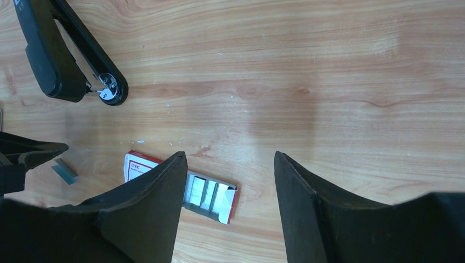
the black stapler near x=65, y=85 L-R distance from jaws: Left: 13.2 cm.
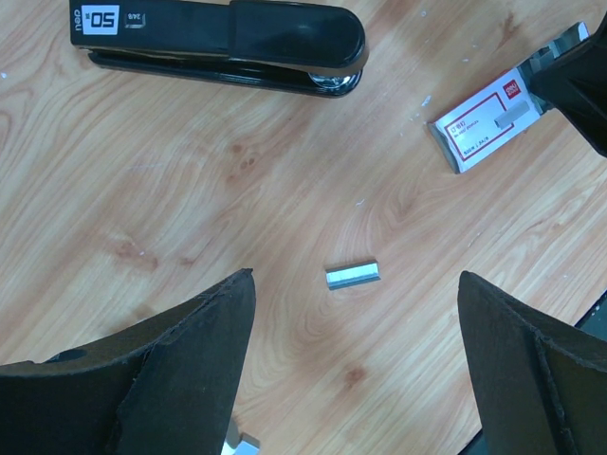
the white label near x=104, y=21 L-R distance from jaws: Left: 12.1 cm.
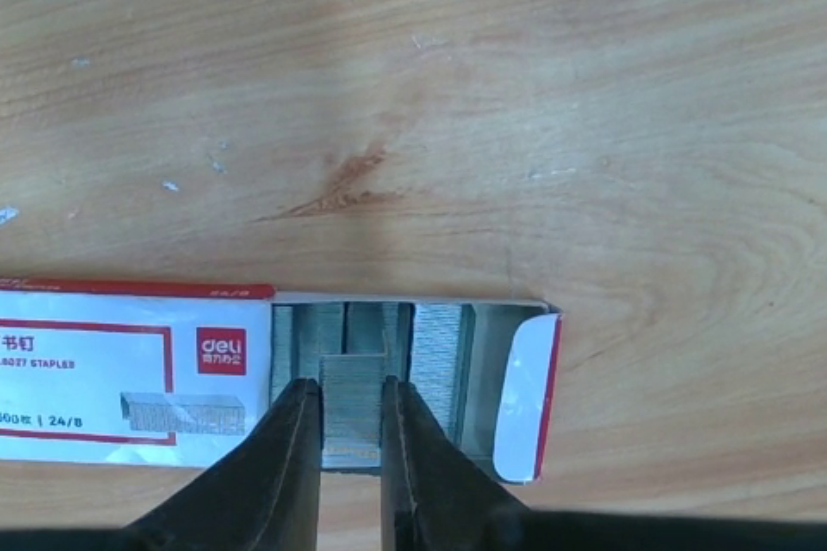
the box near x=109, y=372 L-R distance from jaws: Left: 4.3 cm.
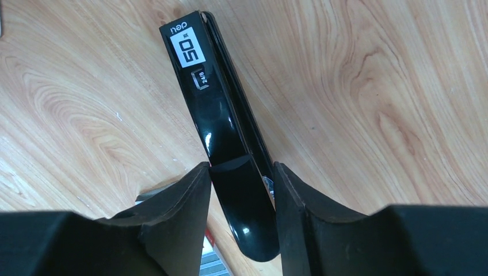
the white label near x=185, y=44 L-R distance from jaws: Left: 2.4 cm.
